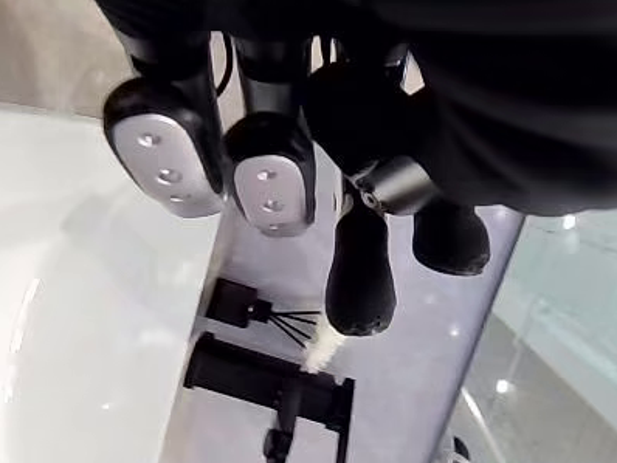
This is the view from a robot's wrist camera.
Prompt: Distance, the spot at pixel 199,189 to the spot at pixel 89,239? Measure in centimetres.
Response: 29 centimetres

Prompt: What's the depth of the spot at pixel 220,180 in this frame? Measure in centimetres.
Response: 11 centimetres

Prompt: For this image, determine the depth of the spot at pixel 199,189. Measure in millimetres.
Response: 111 millimetres

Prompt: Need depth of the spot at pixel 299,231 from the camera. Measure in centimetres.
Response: 13 centimetres

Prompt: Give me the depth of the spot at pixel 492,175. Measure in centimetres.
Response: 6 centimetres

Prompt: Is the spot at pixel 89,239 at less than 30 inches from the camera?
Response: yes

